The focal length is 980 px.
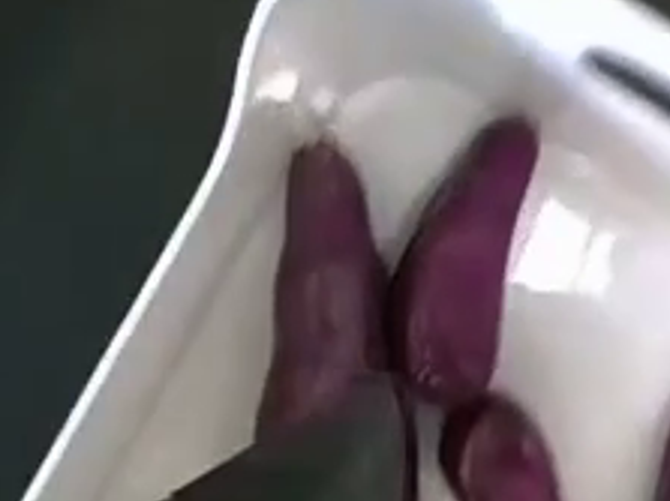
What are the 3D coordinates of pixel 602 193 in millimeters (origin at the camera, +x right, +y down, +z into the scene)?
(55, -12, 195)

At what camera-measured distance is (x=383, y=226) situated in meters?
0.197

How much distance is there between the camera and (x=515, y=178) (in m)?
0.188

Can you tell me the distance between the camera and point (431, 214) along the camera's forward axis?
0.190 meters

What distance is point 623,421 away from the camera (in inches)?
7.90

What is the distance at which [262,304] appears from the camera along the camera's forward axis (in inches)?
7.85

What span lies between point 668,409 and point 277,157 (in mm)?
97

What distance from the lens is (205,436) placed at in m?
0.203

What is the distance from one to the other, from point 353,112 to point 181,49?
0.038 meters

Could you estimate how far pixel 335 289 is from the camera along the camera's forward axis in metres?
0.178

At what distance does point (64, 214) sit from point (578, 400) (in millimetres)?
110

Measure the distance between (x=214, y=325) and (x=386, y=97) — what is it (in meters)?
0.056

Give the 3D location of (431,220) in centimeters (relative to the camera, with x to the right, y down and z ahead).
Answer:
(1.9, -0.6, 18.9)

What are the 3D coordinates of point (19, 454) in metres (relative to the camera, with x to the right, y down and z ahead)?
(-0.061, 0.041, 0.213)

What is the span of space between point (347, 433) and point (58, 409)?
5.32 inches

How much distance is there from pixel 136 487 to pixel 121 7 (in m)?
0.094

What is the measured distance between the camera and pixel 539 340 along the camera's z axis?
7.87 inches

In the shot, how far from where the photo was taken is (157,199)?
8.20 inches
